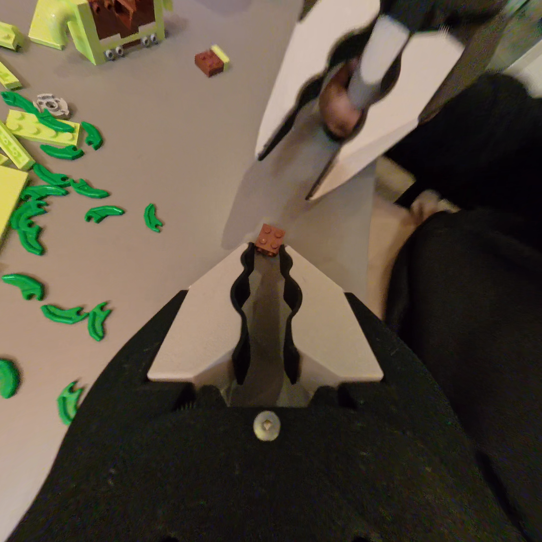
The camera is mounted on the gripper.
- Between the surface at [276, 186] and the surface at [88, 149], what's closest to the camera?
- Looks like the surface at [88, 149].
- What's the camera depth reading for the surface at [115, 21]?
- Estimated at 149 millimetres.
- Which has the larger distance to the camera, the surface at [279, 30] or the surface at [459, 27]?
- The surface at [279, 30].
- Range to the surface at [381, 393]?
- Roughly 60 millimetres.
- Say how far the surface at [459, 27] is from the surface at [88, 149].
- approx 213 millimetres
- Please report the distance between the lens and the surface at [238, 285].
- It's 100 millimetres away.
